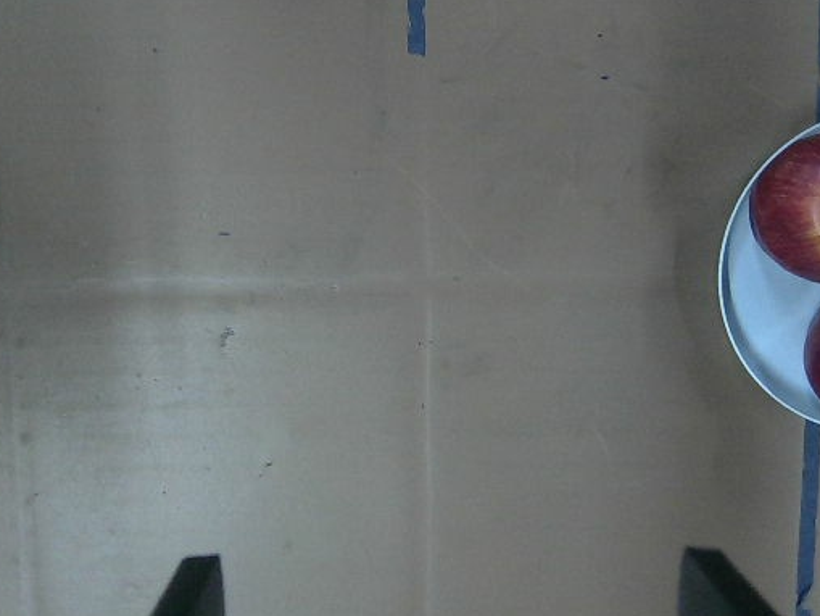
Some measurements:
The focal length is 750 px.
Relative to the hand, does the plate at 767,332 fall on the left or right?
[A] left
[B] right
B
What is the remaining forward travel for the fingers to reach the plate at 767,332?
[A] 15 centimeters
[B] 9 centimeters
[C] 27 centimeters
C
